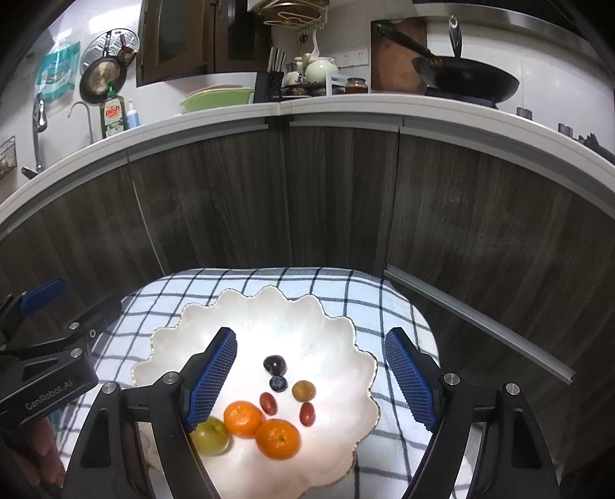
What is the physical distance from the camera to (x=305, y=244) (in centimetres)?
78.8

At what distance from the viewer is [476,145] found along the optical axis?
0.283 meters

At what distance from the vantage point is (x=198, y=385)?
70 millimetres

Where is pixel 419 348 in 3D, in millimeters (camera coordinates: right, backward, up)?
(157, -303, -121)

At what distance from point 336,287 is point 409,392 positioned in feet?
1.115

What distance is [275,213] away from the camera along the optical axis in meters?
0.753

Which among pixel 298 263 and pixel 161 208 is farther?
pixel 298 263

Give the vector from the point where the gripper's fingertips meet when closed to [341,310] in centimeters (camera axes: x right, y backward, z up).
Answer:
(4.9, -24.8, -3.7)

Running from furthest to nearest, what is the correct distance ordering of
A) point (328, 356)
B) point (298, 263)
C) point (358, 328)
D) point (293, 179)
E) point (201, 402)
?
point (298, 263) > point (293, 179) > point (358, 328) > point (328, 356) > point (201, 402)

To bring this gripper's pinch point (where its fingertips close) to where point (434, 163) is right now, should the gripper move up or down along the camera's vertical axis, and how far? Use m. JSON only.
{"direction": "up", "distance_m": 0.222}

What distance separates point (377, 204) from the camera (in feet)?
1.655

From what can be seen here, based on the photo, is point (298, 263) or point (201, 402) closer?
point (201, 402)

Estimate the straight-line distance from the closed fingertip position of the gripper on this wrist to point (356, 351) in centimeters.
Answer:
14.5

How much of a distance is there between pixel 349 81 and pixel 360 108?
64.6 centimetres

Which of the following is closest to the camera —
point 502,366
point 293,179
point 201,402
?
point 201,402

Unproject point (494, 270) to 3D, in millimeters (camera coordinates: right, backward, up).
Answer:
(344, -348, -9)

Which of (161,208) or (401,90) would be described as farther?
(401,90)

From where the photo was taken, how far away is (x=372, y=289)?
409 mm

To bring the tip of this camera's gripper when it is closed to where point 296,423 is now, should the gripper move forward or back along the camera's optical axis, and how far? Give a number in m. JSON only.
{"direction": "forward", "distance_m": 0.097}

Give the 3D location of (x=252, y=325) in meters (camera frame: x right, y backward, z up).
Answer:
(-0.085, -0.327, -0.087)

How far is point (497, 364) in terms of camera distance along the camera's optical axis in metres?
0.384

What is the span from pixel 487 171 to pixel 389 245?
11.23 inches

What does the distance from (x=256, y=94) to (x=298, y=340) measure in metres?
1.057

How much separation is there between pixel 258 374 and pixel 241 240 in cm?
49.9

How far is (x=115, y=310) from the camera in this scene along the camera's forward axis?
11.6 cm

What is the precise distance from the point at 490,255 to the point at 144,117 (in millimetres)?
1246

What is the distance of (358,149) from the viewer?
0.474 metres
